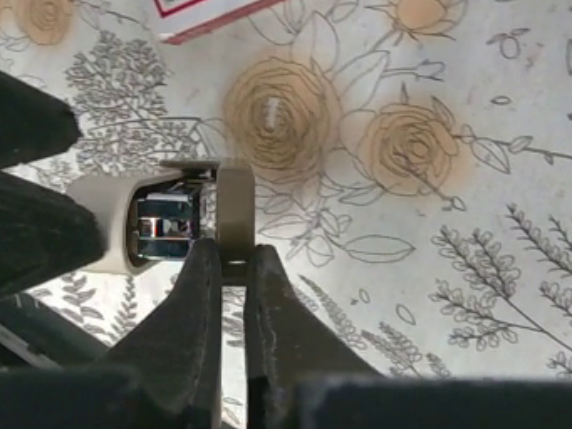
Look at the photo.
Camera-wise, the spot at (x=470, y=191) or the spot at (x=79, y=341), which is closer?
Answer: The spot at (x=470, y=191)
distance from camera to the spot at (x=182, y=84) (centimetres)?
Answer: 21.6 cm
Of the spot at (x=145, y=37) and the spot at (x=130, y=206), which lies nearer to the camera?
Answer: The spot at (x=130, y=206)
